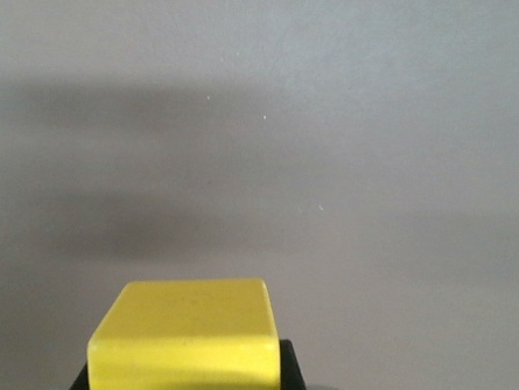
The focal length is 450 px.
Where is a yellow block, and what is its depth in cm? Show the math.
Position in the image: (183, 364)
Endpoints: (89, 377), (279, 377)
Apparent size = 279 - 89 = 190 px
Physical size ≈ 5.0 cm
Depth = focal length · physical size / apparent size = 450 · 5.0 / 190 = 11.8 cm
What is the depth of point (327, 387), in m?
0.380
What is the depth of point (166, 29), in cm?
31.1
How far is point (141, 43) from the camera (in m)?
0.314
